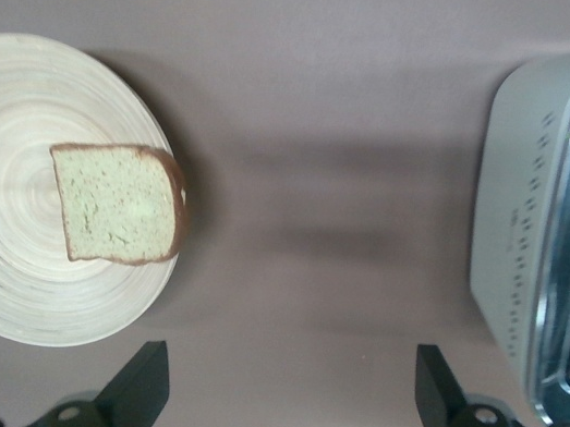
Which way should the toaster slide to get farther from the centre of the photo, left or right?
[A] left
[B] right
B
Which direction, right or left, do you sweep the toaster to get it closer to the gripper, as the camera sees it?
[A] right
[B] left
B
